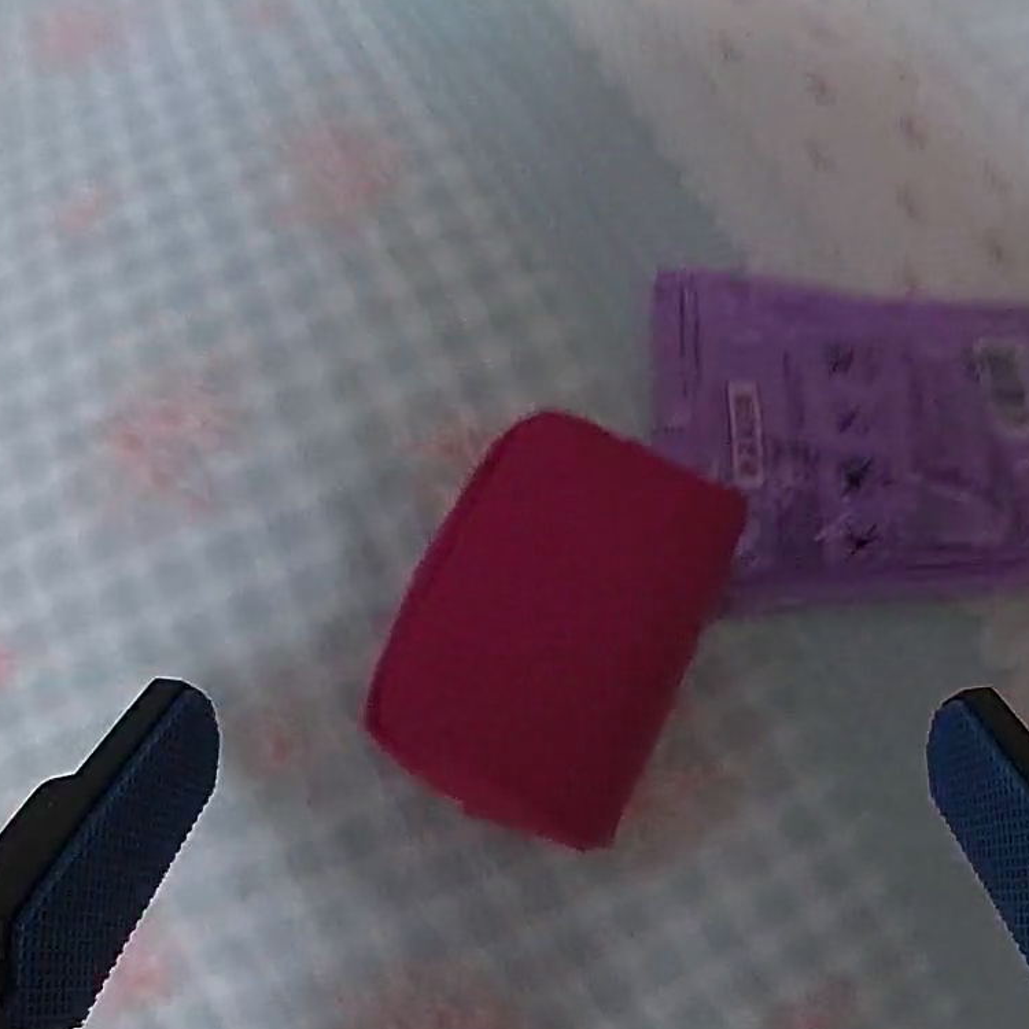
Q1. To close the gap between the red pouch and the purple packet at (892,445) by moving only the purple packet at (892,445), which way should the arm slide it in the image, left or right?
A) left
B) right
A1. A)

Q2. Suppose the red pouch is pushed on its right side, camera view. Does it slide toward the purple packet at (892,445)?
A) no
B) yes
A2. A)

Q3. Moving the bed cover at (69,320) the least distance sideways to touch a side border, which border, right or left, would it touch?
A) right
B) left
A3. B)

